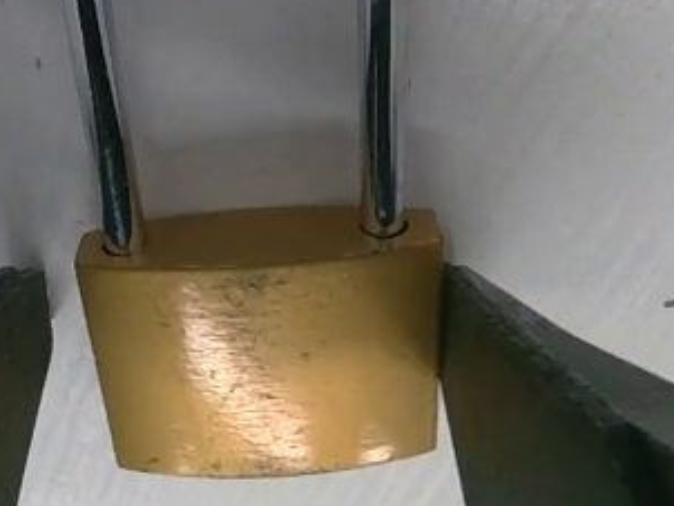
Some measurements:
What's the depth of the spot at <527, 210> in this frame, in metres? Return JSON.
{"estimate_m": 0.148}
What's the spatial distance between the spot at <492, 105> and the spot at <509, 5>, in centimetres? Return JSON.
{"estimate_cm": 1.6}
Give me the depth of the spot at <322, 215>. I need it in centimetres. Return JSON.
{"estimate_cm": 14.1}
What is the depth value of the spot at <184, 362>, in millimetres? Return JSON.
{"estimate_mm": 137}
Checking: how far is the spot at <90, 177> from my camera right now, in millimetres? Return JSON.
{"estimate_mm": 135}
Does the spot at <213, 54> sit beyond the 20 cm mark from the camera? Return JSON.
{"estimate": false}
